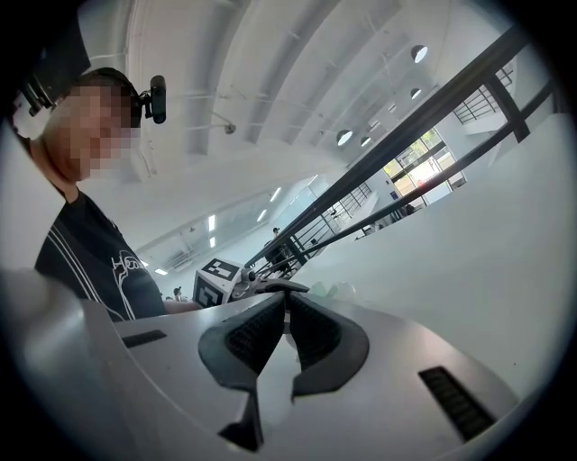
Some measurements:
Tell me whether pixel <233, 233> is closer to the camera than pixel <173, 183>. no
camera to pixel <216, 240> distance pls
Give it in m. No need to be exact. 6.8m
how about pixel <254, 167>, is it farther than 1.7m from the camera yes
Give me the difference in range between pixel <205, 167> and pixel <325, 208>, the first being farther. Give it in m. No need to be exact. 2.1m
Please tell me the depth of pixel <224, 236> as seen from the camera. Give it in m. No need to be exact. 6.8m
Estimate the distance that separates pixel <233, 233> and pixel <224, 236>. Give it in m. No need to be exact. 0.5m
